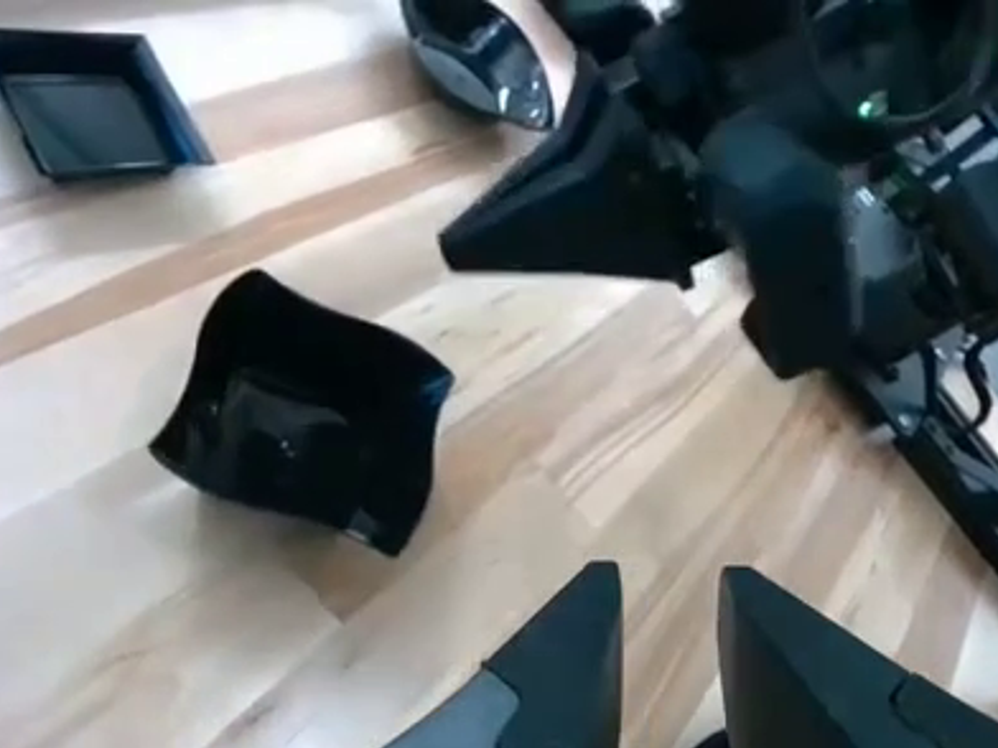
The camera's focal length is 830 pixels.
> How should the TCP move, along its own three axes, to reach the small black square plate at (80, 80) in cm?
left 21.4, then up 8.8, then forward 24.8
